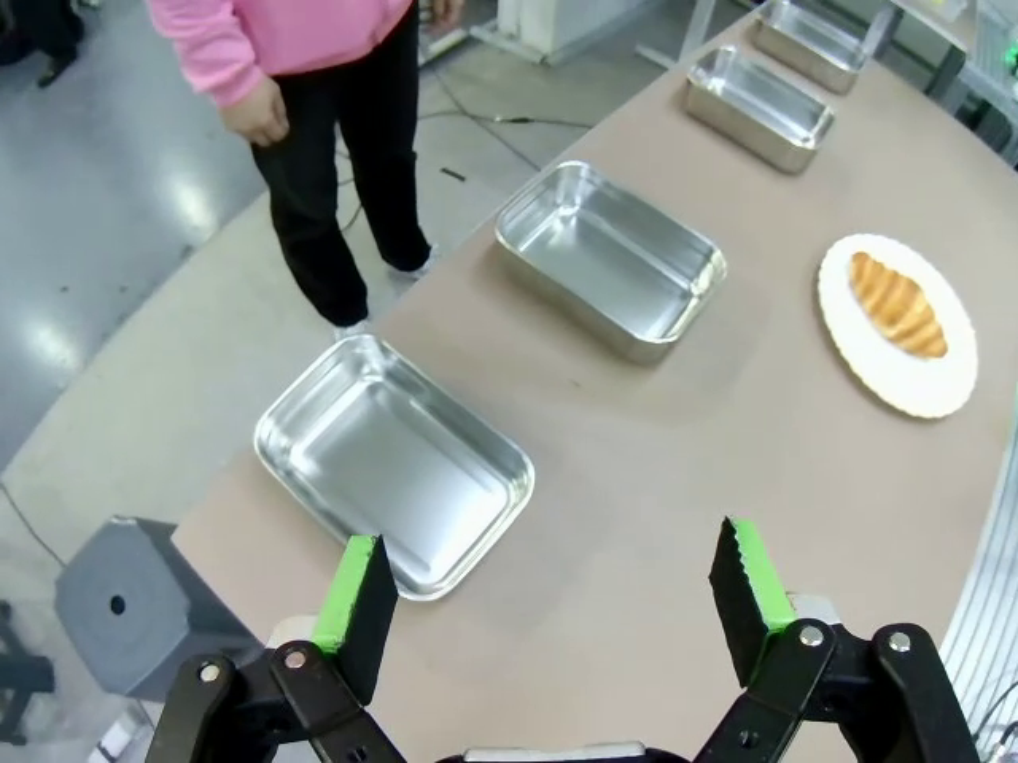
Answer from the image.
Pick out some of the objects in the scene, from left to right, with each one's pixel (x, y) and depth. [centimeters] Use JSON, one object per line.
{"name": "gray plastic stool", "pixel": [129, 604], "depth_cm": 75.9}
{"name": "rectangular metal tray", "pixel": [363, 439], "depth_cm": 44.5}
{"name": "rectangular metal tray", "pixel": [630, 274], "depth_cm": 52.2}
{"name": "rectangular metal tray", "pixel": [743, 99], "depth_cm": 65.5}
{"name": "rectangular metal tray", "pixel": [800, 38], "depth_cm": 73.2}
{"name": "croissant", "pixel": [899, 307], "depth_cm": 48.5}
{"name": "white plate", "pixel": [920, 388], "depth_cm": 48.1}

